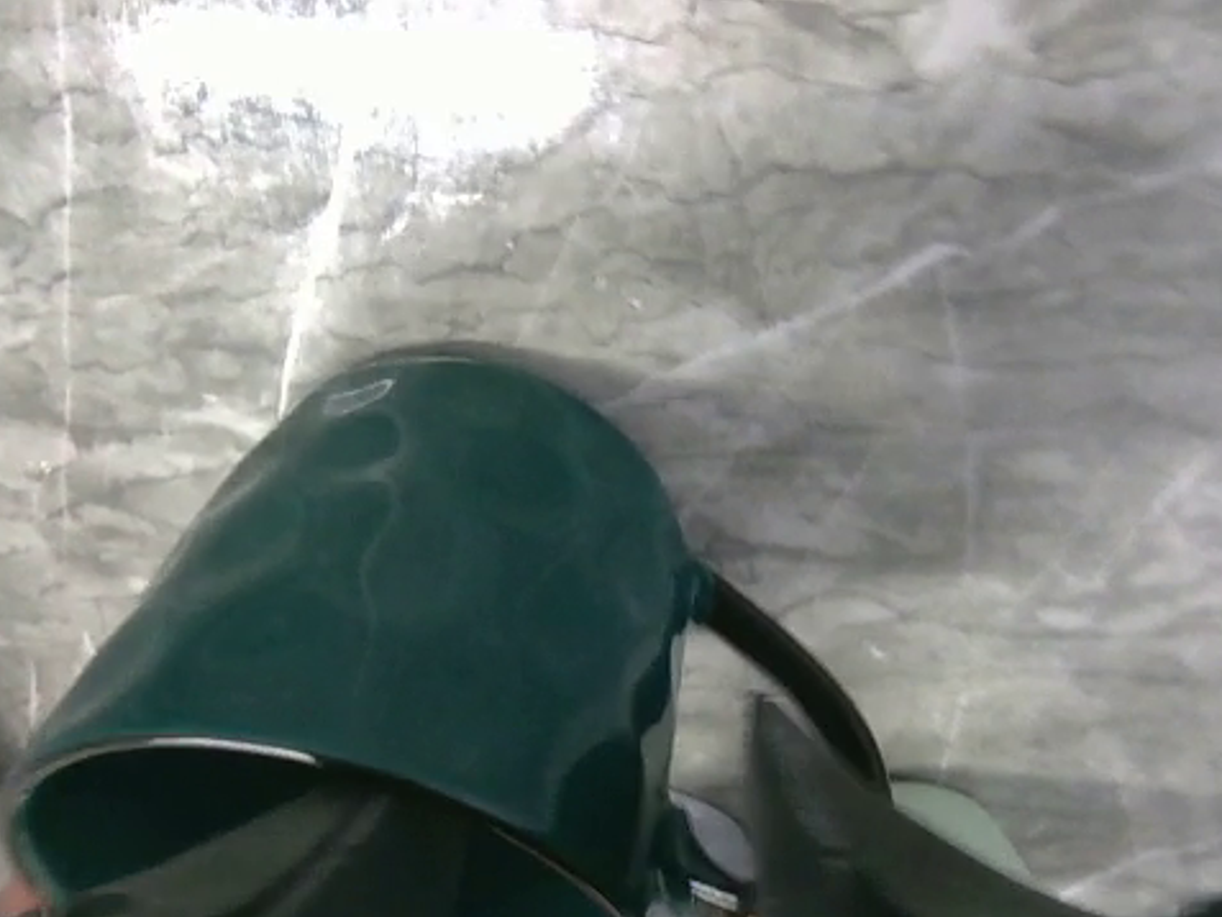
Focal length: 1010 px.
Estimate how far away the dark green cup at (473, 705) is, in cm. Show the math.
Real span: about 7.4 cm
Endpoints: (154, 581), (665, 780)
Apparent span = sqrt((665 - 154)^2 + (780 - 581)^2) = 548 px
Depth = focal length * real span / apparent span = 1010 * 7.4 / 548 = 13.6 cm
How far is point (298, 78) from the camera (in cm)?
14.0
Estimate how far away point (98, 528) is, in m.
0.214
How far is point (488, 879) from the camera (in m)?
0.171
